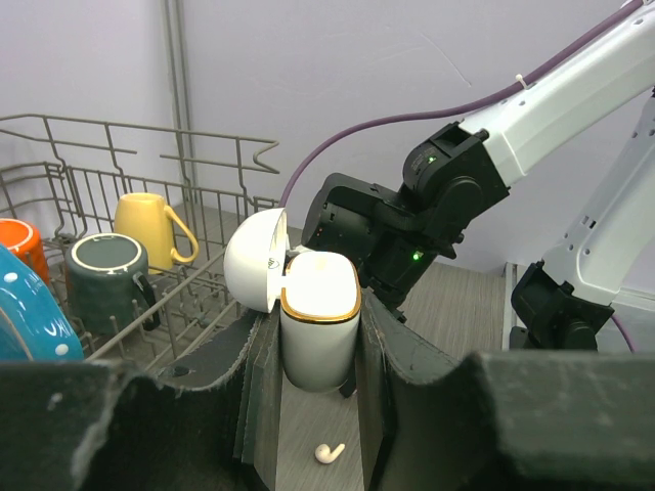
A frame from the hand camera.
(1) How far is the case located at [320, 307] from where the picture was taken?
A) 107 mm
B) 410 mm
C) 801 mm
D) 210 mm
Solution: A) 107 mm
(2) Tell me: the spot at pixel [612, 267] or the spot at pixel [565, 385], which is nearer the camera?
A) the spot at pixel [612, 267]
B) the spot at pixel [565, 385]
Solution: B) the spot at pixel [565, 385]
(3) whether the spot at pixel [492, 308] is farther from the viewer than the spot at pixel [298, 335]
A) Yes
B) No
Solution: A) Yes
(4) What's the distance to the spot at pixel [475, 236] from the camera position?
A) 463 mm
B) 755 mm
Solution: B) 755 mm
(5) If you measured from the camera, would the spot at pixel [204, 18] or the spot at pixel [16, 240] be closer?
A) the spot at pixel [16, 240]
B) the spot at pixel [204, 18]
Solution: A) the spot at pixel [16, 240]
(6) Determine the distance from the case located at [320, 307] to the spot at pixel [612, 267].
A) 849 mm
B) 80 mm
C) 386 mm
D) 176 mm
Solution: C) 386 mm
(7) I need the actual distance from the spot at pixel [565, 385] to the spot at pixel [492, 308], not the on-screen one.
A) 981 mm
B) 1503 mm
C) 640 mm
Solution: C) 640 mm
